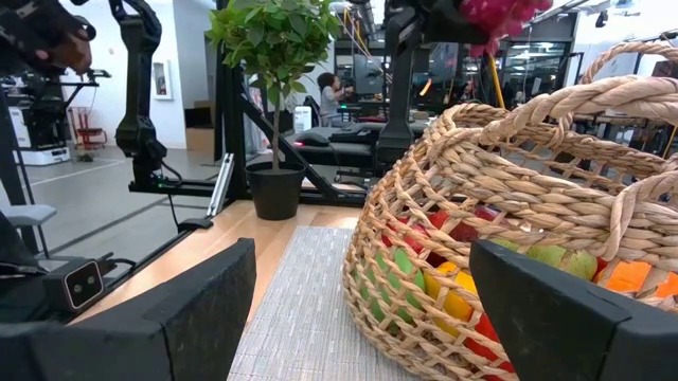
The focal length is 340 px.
The depth of the basket located at [509, 201] is 0.222 m.
The distance from the camera to pixel [385, 270] comes out to 0.300 m.
In this image, the depth of pixel [428, 140] is roughly 0.299 m.
Pixel [309, 303] is at a depth of 0.422 m.
Pixel [144, 122] and pixel [458, 291] differ in depth, and the closer of them is pixel [458, 291].
The scene depth at pixel [436, 329] is 0.249 m.
The Euclidean distance from the basket located at [509, 201] to pixel [385, 270] measures 0.122 m.
